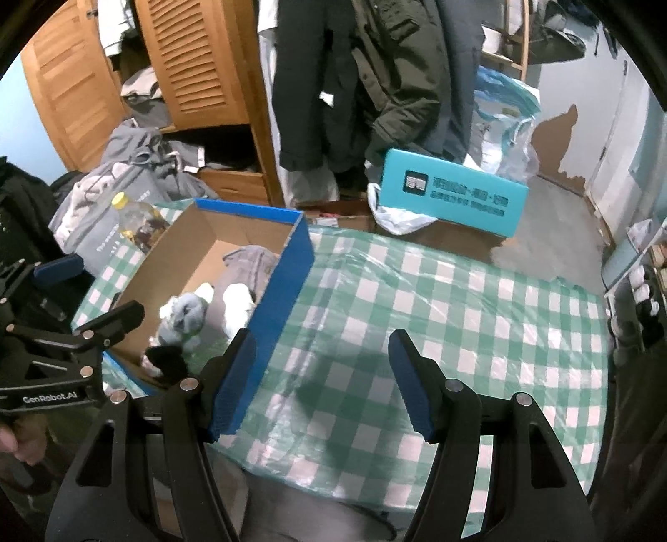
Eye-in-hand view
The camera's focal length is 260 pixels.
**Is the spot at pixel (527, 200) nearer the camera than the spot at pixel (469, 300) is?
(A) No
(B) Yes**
A

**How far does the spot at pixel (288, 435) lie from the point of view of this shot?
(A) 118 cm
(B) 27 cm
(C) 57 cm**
B

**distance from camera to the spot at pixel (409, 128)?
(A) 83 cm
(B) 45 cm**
B

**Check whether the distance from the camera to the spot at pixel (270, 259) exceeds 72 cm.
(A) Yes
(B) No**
B

